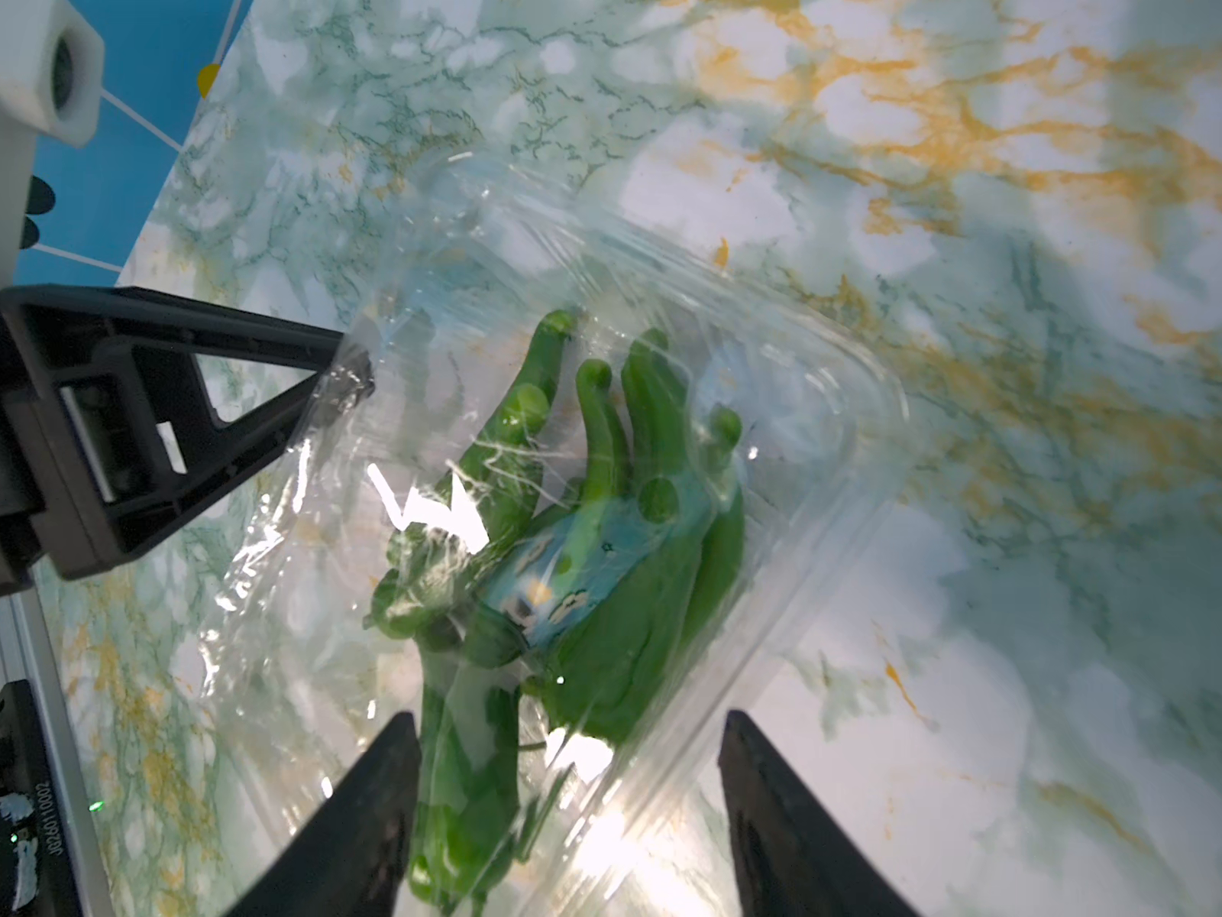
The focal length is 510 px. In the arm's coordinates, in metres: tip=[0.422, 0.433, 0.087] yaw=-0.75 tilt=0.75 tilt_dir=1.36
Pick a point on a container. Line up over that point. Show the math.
Container: at (712, 387)
Going straight down, the gripper lands at: (655, 659)
Gap right in the picture ~ 0.020 m
Gap up in the picture ~ 0.079 m
Picture right, in the arm's axes = (cos(yaw), sin(yaw)) = (cos(-0.75), sin(-0.75)) = (0.732, -0.682)
Picture up, in the arm's axes = (-sin(yaw), cos(yaw)) = (0.682, 0.732)
Move = gap right * picture right + gap up * picture up = 0.020 * (0.732, -0.682) + 0.079 * (0.682, 0.732) = (0.069, 0.044) m
New position = tip + move = (0.422, 0.433) + (0.069, 0.044) = (0.491, 0.477) m
Length of the move = sqrt(0.069**2 + 0.044**2) = 0.082 m
Already lined up (within 0.02 m)? 0.082 >= 0.02, so no
